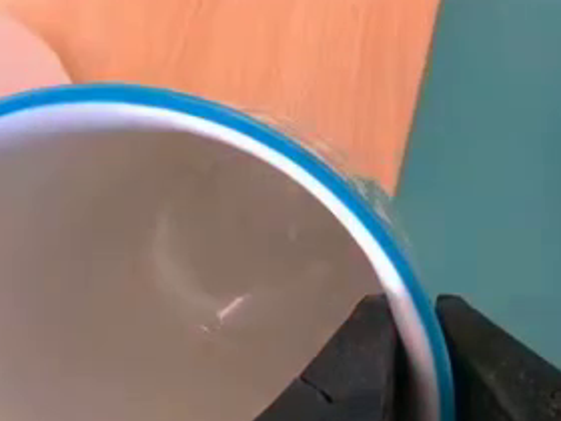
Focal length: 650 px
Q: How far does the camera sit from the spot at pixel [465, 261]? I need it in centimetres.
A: 35.0 centimetres
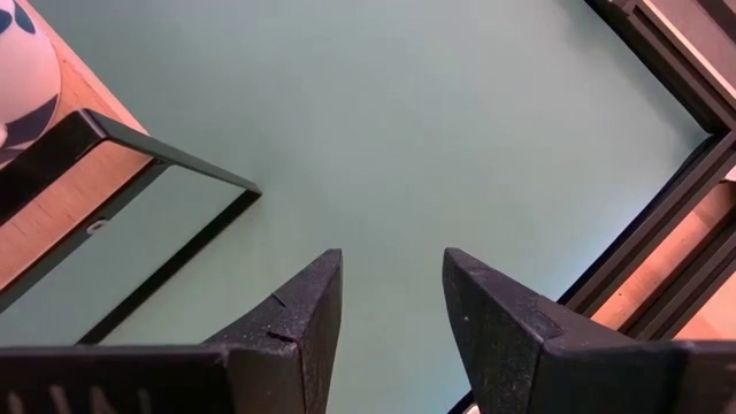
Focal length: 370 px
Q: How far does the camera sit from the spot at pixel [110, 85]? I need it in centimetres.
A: 27.1 centimetres
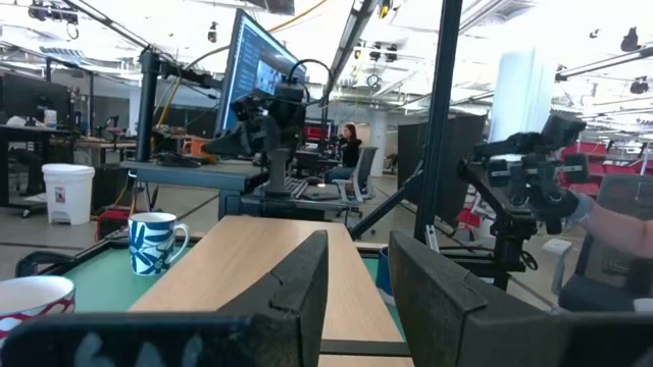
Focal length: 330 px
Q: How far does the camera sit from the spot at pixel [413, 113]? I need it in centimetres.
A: 471.4 centimetres
